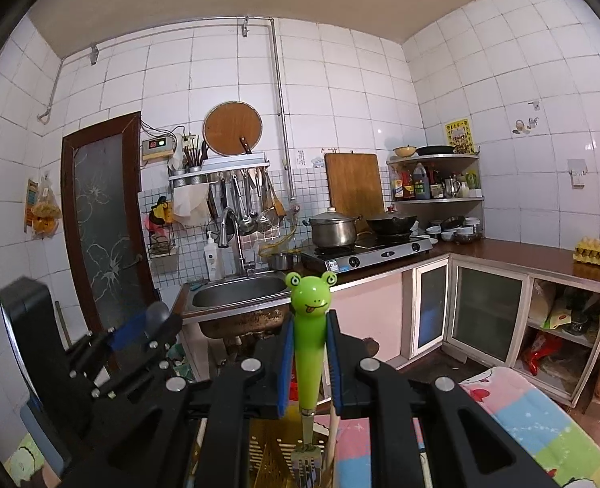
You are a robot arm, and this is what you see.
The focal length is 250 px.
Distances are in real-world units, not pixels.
**Question:** What distance is there between the spot at pixel (412, 285) and the spot at pixel (374, 293)?
**Answer:** 0.23 m.

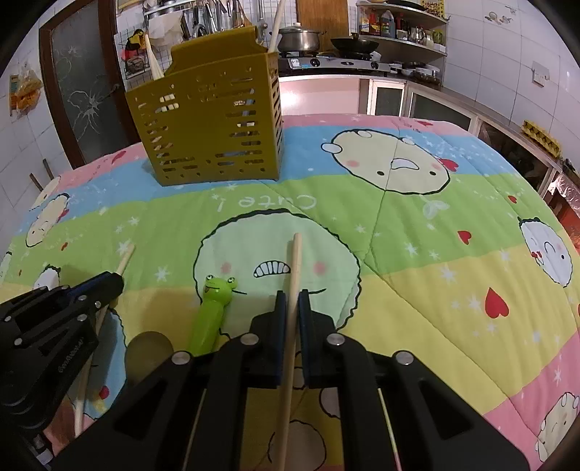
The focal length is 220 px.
**Question:** What distance is there between the spot at pixel (218, 413) and the spot at pixel (360, 300)?
**Answer:** 0.11 m.

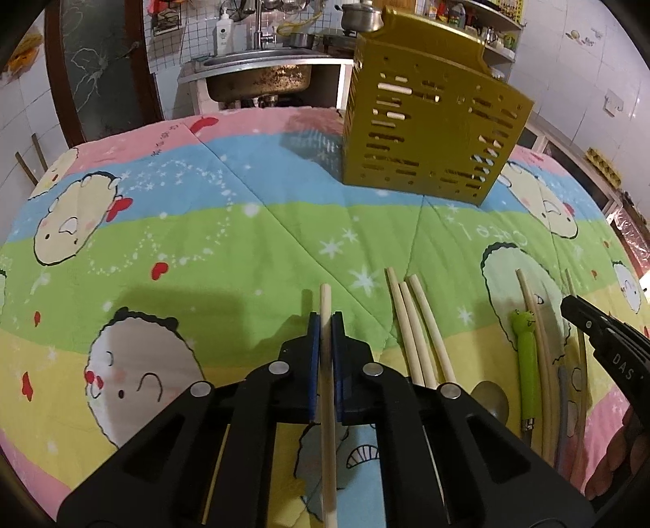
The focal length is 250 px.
**Question:** What distance is there between the spot at pixel (321, 121) and the spot at pixel (165, 160)?
**Answer:** 0.19 m.

